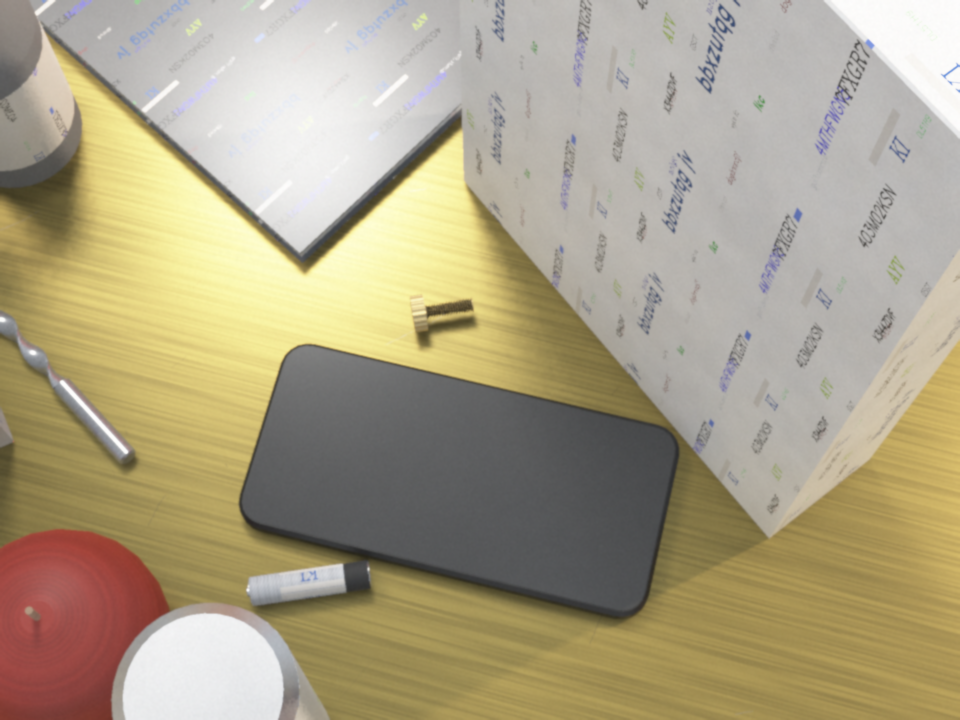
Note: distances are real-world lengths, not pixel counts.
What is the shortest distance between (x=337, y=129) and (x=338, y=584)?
187 mm

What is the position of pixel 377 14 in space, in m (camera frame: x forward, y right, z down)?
(0.682, -0.043, -0.143)

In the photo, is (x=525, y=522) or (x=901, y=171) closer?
(x=901, y=171)

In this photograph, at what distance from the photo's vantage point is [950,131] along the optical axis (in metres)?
0.343

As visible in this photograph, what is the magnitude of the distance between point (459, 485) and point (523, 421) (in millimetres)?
35

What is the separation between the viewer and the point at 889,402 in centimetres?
51.8

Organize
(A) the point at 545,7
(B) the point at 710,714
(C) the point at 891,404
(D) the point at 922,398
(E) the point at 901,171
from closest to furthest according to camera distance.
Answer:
(E) the point at 901,171
(A) the point at 545,7
(C) the point at 891,404
(B) the point at 710,714
(D) the point at 922,398

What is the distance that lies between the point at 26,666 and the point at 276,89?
0.259 metres

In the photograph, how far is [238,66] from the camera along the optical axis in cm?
67.3

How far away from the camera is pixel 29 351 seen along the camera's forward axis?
63.4cm

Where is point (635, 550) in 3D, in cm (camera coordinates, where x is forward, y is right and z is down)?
(60.4, 5.7, 7.0)

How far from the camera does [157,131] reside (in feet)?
2.209

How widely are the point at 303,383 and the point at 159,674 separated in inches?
7.24

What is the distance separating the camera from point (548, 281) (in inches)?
25.62

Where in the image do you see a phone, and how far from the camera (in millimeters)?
(462, 480), 613 millimeters

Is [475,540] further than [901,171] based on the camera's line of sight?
Yes

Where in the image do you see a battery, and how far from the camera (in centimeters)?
[309, 583], 59.8 centimeters

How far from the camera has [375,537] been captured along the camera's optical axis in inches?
23.85

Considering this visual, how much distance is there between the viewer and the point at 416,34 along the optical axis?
679 millimetres
